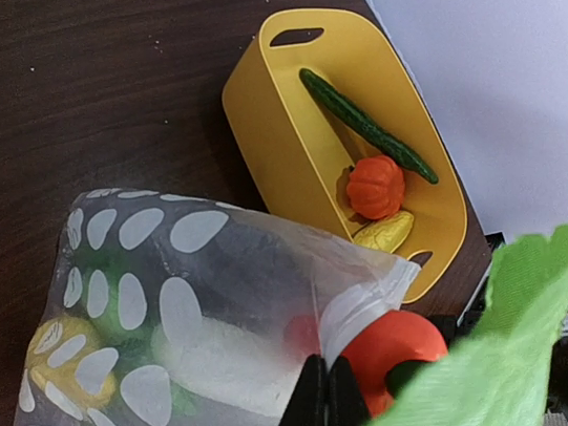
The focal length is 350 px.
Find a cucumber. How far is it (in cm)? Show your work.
Pixel: (319, 88)
Endpoints: (299, 74), (436, 182)
Span in the image = sqrt((436 - 299)^2 + (182 - 74)^2) = 174 px
True span: about 23.1 cm
Depth = focal length * true span / span in the image = 350 * 23.1 / 174 = 46.5 cm
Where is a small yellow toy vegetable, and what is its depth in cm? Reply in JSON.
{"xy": [384, 235], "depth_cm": 41.6}
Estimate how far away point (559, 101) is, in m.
0.543
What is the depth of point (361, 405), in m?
0.066
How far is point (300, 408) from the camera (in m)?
0.065
